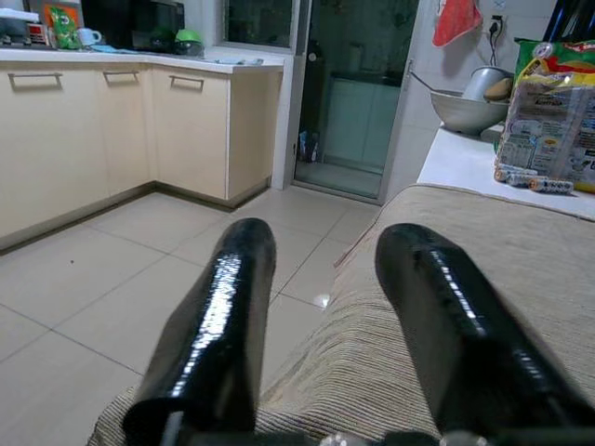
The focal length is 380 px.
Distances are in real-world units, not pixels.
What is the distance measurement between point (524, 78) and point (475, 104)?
0.708 feet

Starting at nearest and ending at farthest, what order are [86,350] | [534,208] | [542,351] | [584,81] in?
[542,351] < [534,208] < [584,81] < [86,350]

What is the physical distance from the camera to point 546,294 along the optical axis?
0.732 feet

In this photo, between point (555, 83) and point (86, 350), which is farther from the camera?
point (86, 350)

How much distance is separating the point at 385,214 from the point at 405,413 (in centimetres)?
24.0

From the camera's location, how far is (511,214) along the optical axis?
1.128 feet

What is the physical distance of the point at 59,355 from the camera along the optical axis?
37.87 inches

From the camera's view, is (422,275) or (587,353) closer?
(422,275)

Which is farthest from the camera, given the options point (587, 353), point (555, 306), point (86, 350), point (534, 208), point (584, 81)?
point (86, 350)

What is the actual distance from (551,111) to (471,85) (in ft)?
0.97

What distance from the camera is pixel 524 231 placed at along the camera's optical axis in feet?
1.01

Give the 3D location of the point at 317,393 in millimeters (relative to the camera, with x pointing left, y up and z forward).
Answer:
(-8, -71, 149)

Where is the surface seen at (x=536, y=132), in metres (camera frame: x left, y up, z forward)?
(-0.288, 0.103, 0.445)

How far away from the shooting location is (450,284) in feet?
0.23

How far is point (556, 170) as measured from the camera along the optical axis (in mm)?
444

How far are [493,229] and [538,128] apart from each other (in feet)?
0.72

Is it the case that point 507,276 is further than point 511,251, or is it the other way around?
point 511,251

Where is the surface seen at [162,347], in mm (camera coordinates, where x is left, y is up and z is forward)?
(22, -21, 61)

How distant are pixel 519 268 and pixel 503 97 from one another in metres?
0.46

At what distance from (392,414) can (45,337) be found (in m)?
1.16

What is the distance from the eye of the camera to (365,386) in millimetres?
146

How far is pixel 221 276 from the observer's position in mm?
67

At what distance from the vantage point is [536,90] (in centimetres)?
43.3
